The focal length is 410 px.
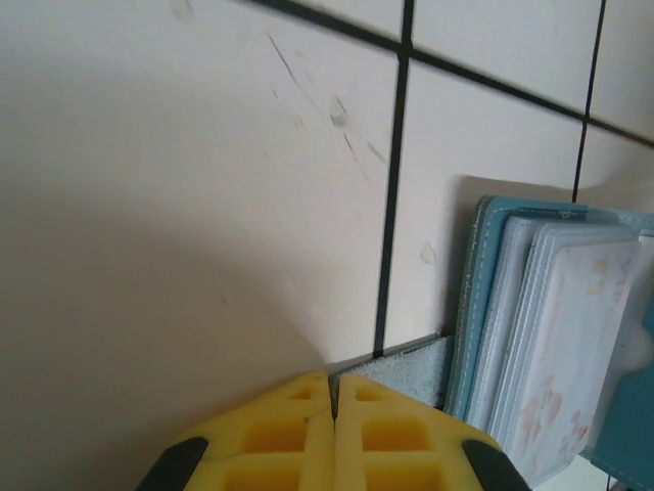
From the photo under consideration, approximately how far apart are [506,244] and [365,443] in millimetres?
69

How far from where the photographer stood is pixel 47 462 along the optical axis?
65 millimetres

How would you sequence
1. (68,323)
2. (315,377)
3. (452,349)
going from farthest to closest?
(452,349) → (315,377) → (68,323)

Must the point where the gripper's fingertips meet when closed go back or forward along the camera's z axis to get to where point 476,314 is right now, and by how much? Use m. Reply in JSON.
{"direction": "forward", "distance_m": 0.019}

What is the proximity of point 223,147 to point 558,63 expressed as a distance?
124mm

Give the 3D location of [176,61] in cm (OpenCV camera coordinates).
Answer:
(-2.5, -3.1, 6.7)

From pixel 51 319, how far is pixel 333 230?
5.5 centimetres

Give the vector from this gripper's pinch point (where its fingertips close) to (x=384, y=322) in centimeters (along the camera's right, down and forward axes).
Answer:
(1.4, -1.5, 1.2)

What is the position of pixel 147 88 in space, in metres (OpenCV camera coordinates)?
(-0.029, -0.026, 0.065)

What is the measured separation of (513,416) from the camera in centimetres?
12.2

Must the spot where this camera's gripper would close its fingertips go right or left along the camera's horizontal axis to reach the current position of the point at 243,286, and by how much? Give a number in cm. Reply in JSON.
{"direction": "left", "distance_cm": 1.8}

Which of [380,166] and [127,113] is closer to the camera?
[127,113]

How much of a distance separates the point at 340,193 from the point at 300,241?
1.5 centimetres

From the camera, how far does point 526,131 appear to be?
131mm

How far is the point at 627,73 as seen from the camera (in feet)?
0.554

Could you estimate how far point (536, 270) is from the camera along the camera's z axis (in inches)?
4.43

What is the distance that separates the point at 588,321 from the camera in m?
0.134

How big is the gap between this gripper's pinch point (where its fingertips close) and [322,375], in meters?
0.010

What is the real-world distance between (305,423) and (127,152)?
54mm

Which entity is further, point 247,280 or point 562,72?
point 562,72

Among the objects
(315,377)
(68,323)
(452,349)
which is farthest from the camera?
(452,349)

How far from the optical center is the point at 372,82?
0.300 ft

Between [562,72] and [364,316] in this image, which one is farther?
[562,72]

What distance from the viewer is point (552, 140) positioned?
0.464 ft

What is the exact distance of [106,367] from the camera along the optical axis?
0.068 metres

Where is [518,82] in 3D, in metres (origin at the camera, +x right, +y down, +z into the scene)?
(0.060, -0.051, 0.124)
